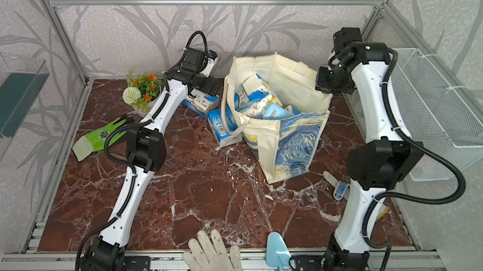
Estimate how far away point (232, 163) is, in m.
0.968
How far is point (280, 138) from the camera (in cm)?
77.8
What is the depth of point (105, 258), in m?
0.652
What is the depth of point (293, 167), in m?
0.920
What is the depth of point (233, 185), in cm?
91.4
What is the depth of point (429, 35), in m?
0.812
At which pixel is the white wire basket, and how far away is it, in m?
(432, 105), 0.653 m
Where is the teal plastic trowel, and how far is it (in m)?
(278, 255), 0.772 m
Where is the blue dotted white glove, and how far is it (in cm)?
(335, 183), 90.5 cm
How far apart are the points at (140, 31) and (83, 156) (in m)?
0.525
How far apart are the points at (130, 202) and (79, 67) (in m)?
0.745
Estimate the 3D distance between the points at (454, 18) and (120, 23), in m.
1.053
